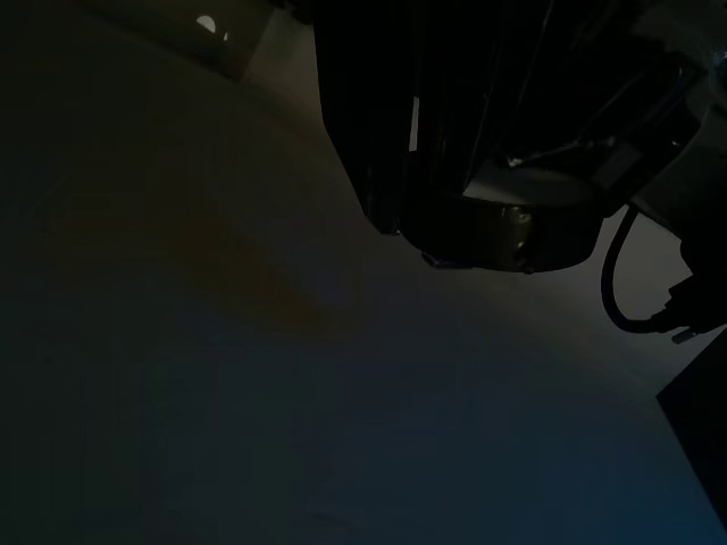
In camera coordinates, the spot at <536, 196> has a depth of 9.8 centimeters.
